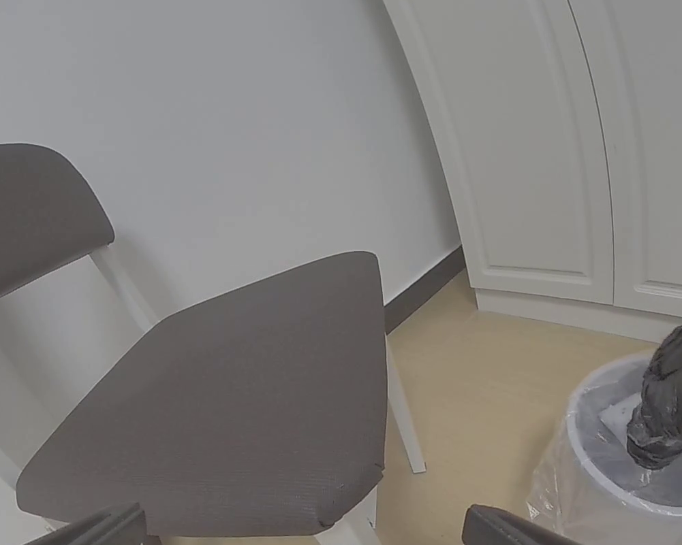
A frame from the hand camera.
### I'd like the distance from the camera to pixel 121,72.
The camera is 61 centimeters from pixel 121,72.

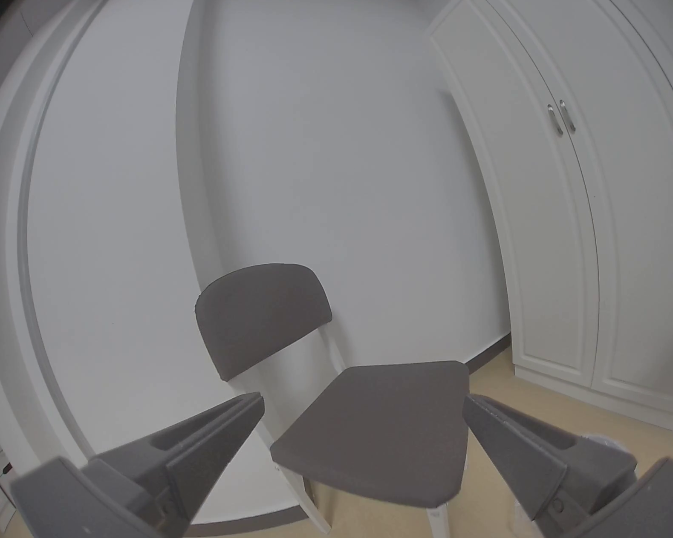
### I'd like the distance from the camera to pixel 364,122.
The camera is 88 centimeters from pixel 364,122.

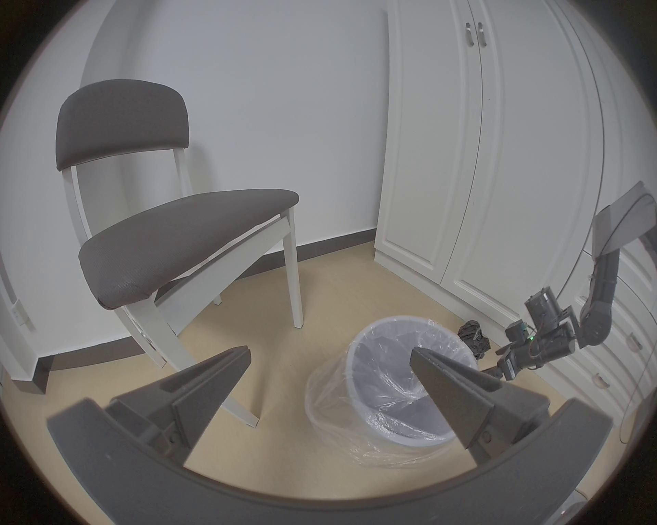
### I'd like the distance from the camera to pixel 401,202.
The camera is 72 centimeters from pixel 401,202.

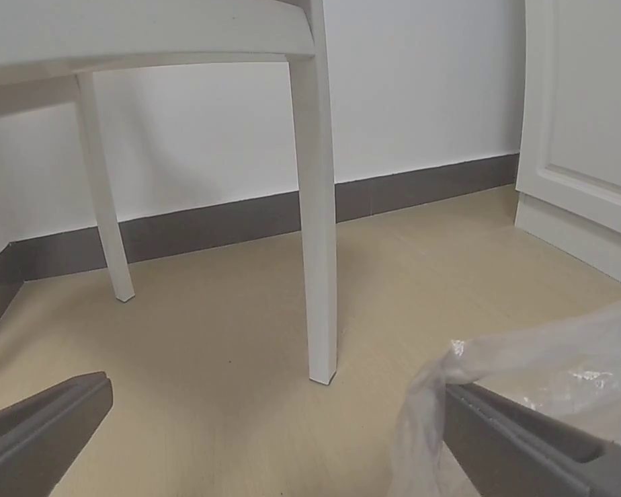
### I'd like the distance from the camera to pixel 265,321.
The camera is 51 centimeters from pixel 265,321.

